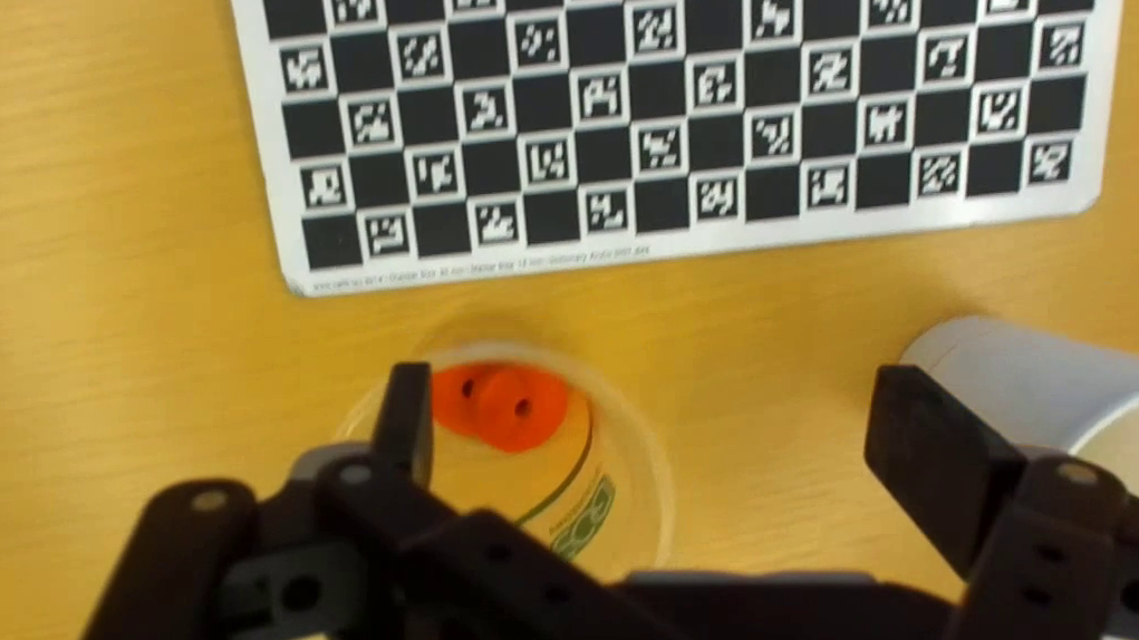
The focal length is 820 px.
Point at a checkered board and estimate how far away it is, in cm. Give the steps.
Position in the image: (592, 70)
Edges: (248, 84), (1111, 84)
Apparent span = 1111 - 248 = 863 px
Physical span ≈ 30.1 cm
Depth = focal length · physical span / apparent span = 820 · 30.1 / 863 = 28.6 cm
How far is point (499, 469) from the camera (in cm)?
32.8
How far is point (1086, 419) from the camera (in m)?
0.22
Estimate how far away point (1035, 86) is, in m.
0.29
